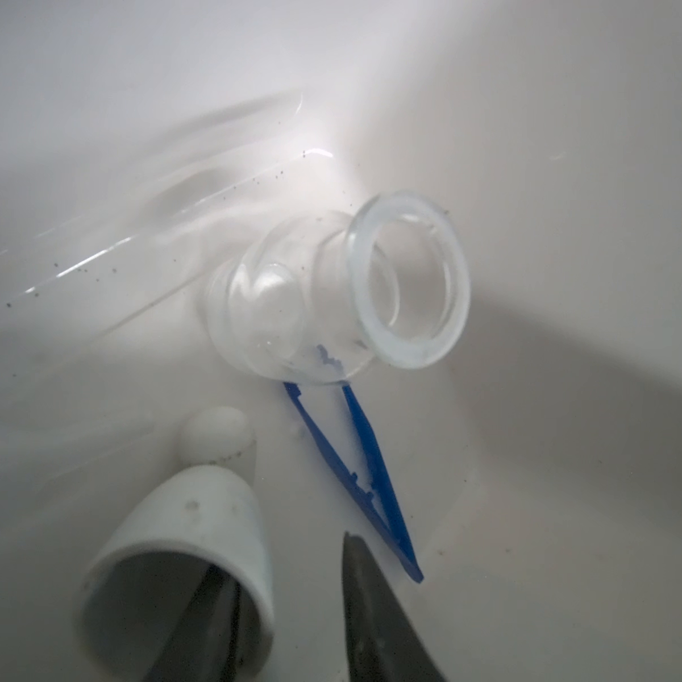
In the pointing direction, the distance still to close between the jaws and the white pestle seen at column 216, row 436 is 41 mm.
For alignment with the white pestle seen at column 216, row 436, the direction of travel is left.
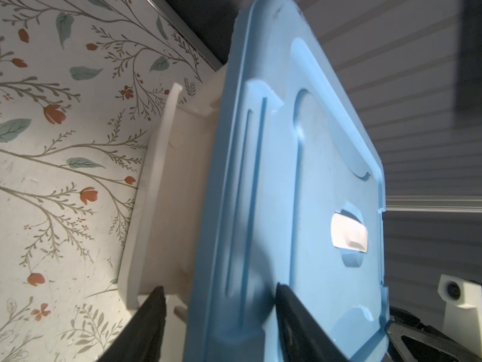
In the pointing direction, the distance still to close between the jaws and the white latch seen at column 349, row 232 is 88 mm.
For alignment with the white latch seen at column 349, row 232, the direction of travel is right.
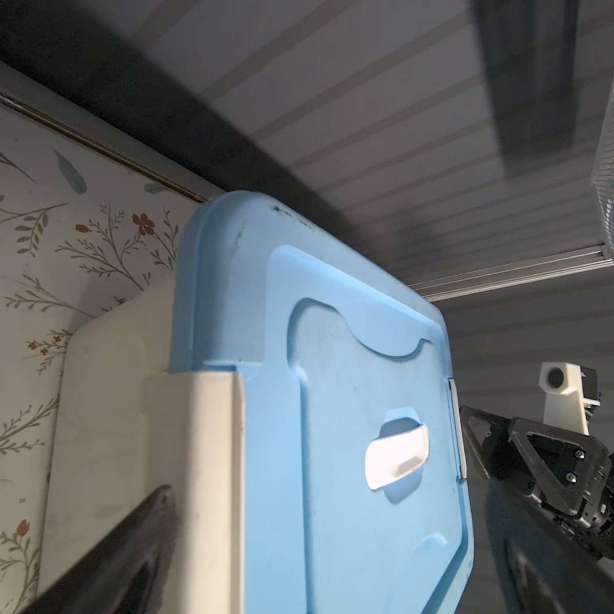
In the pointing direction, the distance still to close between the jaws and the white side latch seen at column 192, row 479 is 11 mm.
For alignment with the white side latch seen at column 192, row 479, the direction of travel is left.
